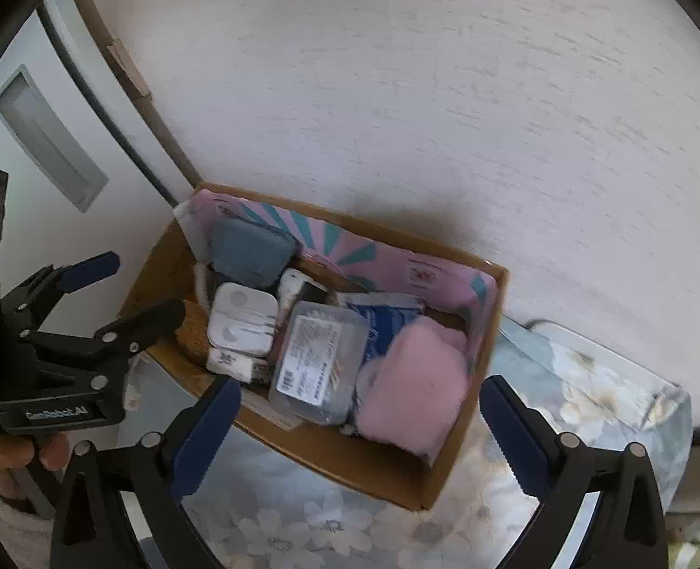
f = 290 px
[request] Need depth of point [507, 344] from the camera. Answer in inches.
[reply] 9.8 in
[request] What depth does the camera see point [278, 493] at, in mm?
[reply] 225 mm
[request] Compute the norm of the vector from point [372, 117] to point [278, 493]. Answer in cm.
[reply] 32.2 cm
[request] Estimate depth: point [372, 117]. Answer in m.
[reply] 0.130 m
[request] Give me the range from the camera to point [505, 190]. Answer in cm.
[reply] 12.8 cm
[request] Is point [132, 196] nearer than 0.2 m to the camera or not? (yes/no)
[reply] no
